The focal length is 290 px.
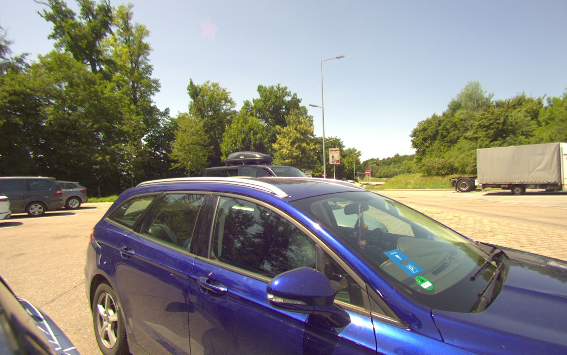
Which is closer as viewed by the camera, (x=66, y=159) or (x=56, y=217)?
(x=56, y=217)

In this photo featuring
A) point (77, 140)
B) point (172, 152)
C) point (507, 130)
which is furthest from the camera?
point (507, 130)

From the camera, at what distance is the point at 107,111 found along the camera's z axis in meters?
26.3

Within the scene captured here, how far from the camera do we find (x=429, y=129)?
46.0 m

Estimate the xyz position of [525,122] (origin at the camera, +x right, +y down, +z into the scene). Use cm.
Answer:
(3060, -657, 3657)

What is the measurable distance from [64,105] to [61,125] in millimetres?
1840

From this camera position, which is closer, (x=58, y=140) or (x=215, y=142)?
(x=58, y=140)

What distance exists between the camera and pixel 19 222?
11.3m

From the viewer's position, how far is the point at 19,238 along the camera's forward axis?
7833 millimetres

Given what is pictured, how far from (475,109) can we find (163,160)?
44.4 meters

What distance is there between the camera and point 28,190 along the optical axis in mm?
12544

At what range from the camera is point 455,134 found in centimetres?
4645

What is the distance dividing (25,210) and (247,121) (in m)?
26.8

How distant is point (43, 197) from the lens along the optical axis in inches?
506

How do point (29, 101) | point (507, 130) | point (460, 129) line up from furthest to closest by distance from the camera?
point (460, 129) > point (507, 130) > point (29, 101)

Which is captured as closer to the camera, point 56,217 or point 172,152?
point 56,217

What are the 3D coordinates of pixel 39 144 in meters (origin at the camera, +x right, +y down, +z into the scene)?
(-20.27, -2.65, 24.87)

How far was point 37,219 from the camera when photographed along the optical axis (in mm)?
12033

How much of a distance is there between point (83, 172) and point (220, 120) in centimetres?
2479

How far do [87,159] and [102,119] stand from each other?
14.9ft

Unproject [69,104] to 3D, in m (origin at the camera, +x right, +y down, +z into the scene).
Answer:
(-18.92, -6.30, 26.59)

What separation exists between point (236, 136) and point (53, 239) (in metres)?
27.9

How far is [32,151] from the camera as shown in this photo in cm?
2260
